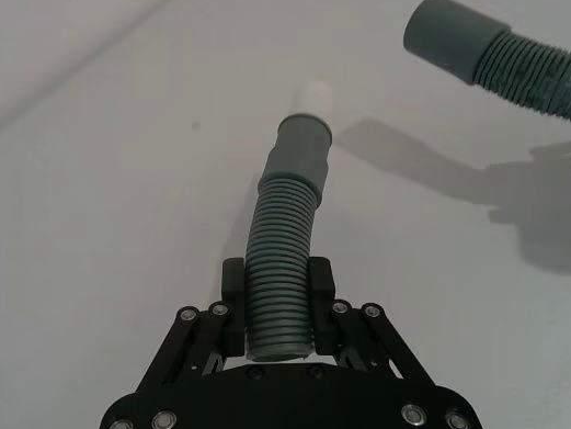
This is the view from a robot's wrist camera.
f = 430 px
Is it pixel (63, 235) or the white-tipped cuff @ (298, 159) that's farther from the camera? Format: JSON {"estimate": "pixel (63, 235)"}
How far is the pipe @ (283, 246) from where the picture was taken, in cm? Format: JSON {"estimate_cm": 14.6}
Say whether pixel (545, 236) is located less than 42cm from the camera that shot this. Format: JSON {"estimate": true}
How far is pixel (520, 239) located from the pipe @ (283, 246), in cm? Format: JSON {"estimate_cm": 12.0}
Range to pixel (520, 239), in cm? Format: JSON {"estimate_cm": 20.0}
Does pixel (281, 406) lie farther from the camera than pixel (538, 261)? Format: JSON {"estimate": false}
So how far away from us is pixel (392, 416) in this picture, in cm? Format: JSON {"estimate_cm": 8.8}
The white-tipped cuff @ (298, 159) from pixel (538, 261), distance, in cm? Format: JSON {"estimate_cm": 11.7}
